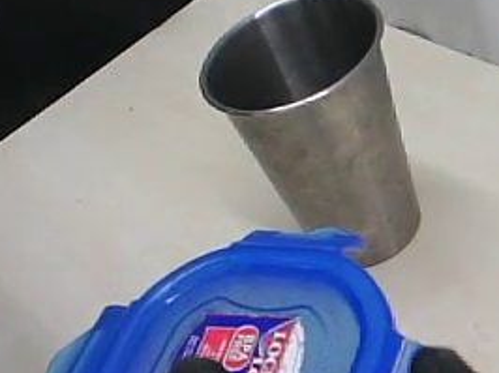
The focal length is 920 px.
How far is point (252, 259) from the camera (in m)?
0.254
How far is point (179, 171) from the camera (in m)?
0.608
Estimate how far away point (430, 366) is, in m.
0.109
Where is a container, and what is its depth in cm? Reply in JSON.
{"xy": [278, 306], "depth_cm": 24.1}
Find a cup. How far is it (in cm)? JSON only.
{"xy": [299, 81], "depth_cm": 47.7}
